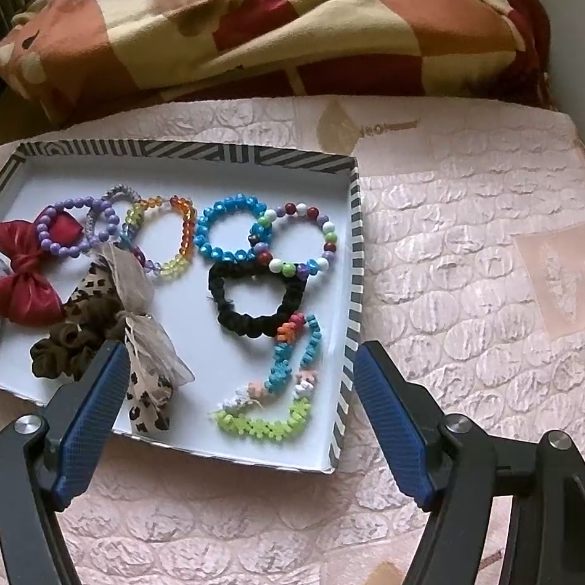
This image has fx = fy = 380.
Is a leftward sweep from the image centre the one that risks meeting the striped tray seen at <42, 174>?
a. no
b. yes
b. yes
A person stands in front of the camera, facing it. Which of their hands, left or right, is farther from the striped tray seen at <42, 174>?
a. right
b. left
b. left
